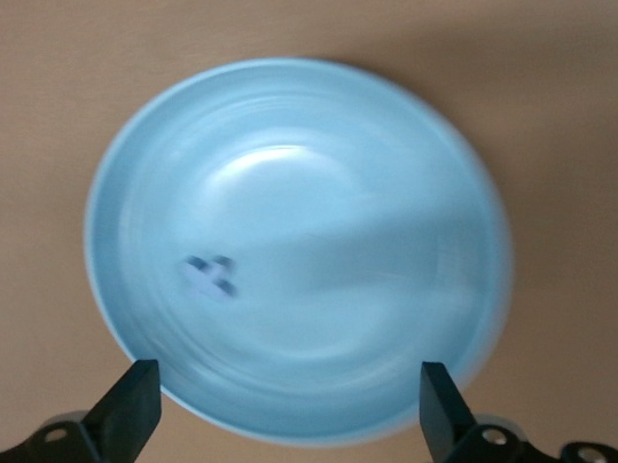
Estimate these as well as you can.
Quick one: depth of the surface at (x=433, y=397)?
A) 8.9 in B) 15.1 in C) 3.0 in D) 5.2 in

D

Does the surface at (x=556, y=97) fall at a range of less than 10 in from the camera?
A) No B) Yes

B

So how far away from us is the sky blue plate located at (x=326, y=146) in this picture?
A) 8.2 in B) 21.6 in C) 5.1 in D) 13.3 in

A

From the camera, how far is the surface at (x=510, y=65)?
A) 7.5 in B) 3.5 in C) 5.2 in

A

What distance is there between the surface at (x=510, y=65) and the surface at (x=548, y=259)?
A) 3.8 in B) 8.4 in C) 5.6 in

A

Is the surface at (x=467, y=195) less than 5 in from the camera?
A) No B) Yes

A

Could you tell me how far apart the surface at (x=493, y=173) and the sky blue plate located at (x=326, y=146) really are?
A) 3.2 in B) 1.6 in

A

